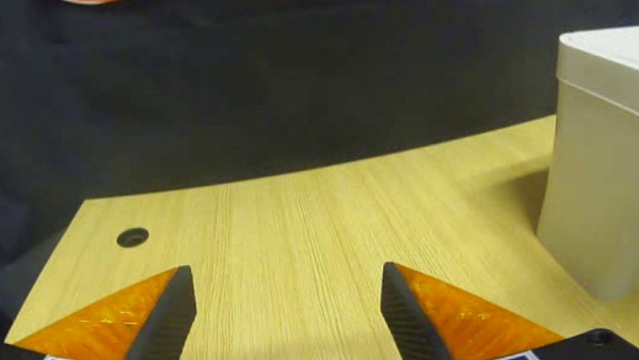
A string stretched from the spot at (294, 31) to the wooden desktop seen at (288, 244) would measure 33.3cm.
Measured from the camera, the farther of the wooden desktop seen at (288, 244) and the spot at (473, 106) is the spot at (473, 106).
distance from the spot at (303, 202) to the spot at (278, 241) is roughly 9.2cm
